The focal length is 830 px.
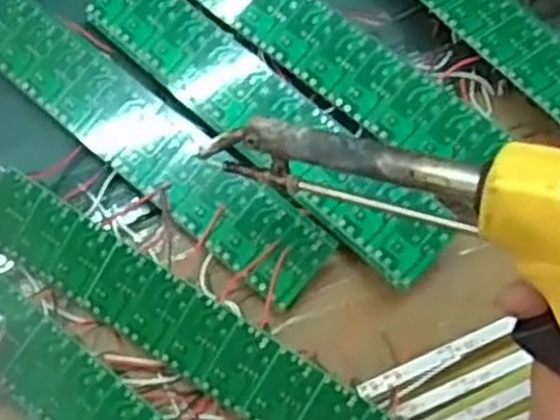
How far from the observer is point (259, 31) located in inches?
15.71

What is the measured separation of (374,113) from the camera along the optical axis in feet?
1.281

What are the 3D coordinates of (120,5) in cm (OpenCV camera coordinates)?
(-7.9, -10.1, 40.1)

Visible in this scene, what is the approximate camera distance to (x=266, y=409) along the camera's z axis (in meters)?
0.351

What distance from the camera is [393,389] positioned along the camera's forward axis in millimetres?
352

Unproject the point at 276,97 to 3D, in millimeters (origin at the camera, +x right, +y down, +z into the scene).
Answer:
(-2, -53, 388)

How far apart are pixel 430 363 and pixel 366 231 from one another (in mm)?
60

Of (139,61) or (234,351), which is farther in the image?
(139,61)

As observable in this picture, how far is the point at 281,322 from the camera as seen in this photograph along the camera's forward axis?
1.229ft

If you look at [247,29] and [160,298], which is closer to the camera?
[160,298]

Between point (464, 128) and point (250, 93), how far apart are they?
9.6 centimetres

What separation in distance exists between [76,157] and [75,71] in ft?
0.137

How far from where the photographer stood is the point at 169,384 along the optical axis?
0.363 meters

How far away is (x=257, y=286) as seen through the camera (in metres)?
0.368

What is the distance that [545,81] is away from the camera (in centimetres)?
39.4

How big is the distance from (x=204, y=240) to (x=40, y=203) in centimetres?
7.5

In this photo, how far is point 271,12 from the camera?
1.306ft

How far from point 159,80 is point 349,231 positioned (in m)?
0.114

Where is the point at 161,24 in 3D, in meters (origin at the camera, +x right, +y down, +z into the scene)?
(-0.058, -0.091, 0.399)

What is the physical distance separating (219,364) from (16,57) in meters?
0.175
